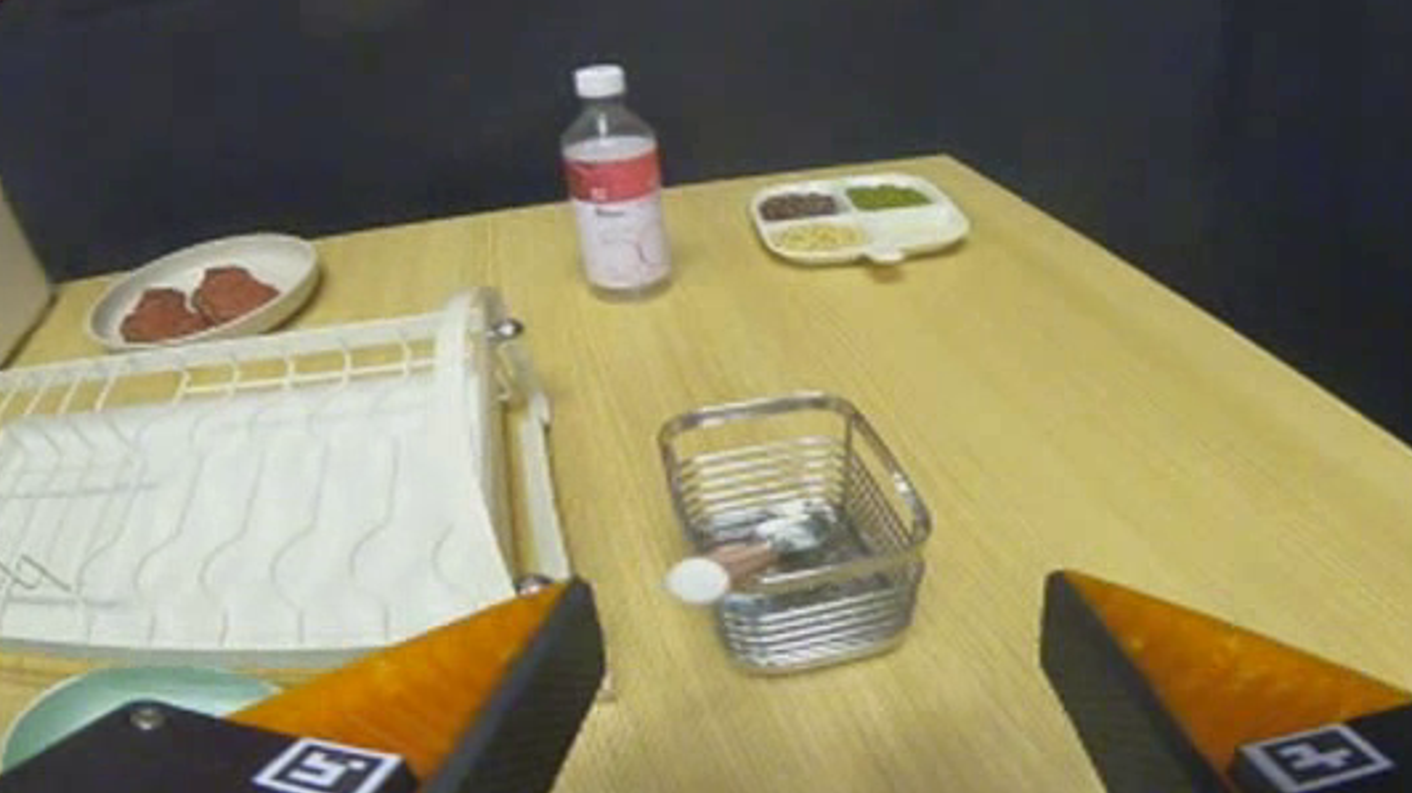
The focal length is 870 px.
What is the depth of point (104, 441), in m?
0.388
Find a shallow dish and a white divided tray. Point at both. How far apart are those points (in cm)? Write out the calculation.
Shallow dish: pixel (205, 290), depth ≈ 54.9 cm
White divided tray: pixel (861, 218), depth ≈ 63.3 cm
Gap in the image plane ≈ 49.5 cm
Depth gap = 63.3 − 54.9 = 8.4 cm
Total distance = √(gap in the image plane² + depth gap²) = √(49.5² + 8.4²) = 50.2 cm
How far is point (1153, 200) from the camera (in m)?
0.914
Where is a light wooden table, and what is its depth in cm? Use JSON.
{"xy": [1086, 478], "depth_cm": 37.2}
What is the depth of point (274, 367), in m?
0.483
